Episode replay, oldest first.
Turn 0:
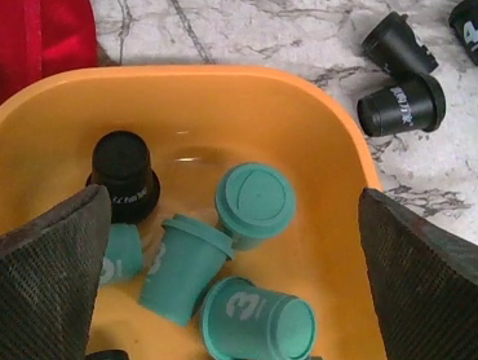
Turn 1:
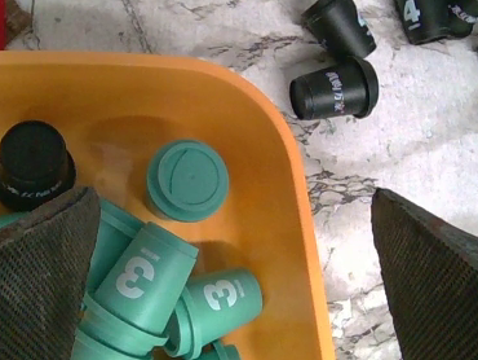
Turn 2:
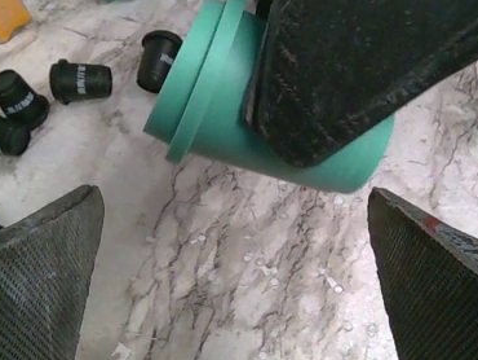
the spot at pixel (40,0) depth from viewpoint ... 50.6 centimetres.
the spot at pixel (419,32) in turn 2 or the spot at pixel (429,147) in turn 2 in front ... The spot at pixel (419,32) in turn 2.
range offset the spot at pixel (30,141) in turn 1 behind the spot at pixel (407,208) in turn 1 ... 7.5 centimetres.
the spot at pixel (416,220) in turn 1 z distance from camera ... 11.4 centimetres.
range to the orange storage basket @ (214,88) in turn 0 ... 23.2 centimetres.
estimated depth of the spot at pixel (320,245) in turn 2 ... 30.2 centimetres.
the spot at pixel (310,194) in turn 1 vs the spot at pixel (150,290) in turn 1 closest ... The spot at pixel (150,290) in turn 1.
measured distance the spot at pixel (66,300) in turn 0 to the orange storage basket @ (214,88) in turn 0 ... 13.8 centimetres.
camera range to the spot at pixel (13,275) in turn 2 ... 9.5 centimetres.
